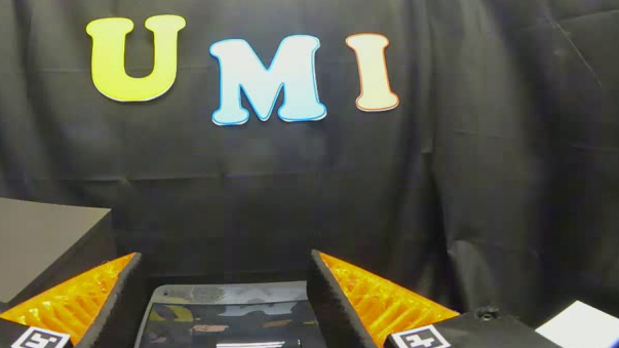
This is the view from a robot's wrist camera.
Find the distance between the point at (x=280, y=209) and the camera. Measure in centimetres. I'd say 105 centimetres.
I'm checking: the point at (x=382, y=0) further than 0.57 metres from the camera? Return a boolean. True
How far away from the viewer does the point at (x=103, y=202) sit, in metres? That's 0.89 metres.
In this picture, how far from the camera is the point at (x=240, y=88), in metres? Estimated at 0.96 metres.
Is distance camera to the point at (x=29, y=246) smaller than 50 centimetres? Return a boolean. True
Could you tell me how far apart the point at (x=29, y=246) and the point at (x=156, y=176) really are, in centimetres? Around 67 centimetres, point to point.
